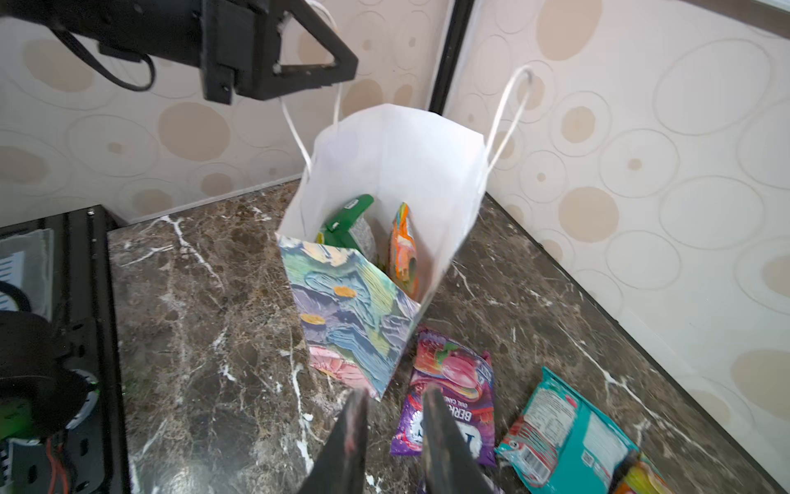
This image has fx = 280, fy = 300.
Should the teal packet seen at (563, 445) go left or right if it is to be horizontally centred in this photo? left
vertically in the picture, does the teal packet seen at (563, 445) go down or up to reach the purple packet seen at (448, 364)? up
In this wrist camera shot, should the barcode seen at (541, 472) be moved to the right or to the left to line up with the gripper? left
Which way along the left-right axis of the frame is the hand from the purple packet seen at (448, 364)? left
